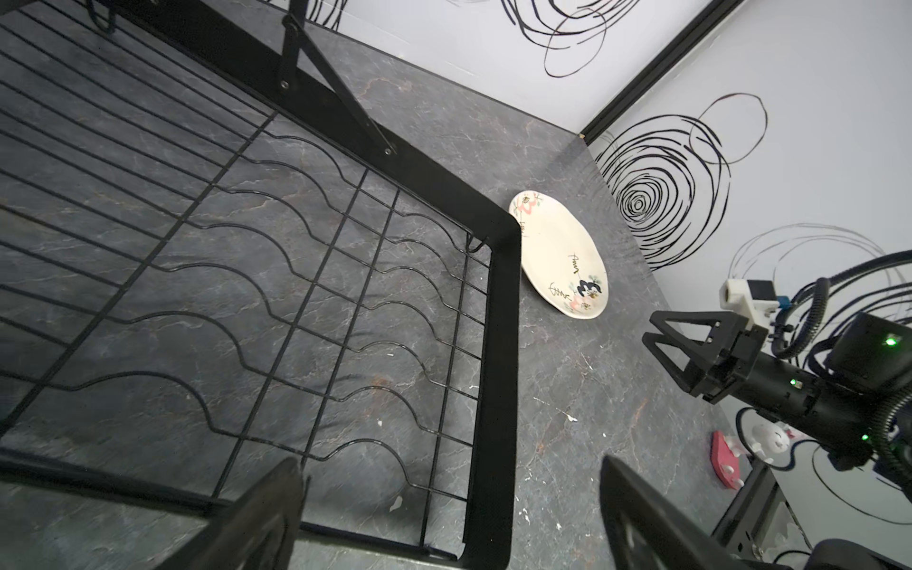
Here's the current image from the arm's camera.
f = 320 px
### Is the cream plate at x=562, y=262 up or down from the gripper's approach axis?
It's down.

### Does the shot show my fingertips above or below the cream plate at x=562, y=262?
In the shot, the fingertips are below the cream plate at x=562, y=262.

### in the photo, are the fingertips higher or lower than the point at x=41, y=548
The fingertips are higher in the photo.

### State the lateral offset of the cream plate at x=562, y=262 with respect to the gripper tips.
Estimate: 6.7 inches to the right.

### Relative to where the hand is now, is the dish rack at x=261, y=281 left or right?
Left!

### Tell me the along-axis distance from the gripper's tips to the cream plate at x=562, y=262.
Looks like 15.1 inches.

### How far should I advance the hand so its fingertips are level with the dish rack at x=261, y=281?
Estimated 6.3 inches.

